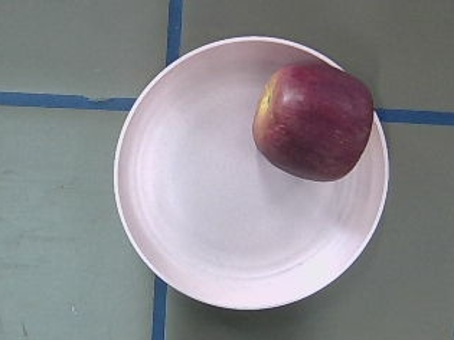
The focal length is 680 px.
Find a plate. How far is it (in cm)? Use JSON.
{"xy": [201, 222], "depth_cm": 50.9}
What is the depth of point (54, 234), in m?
0.514
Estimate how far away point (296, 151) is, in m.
0.436
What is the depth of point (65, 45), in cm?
49.0
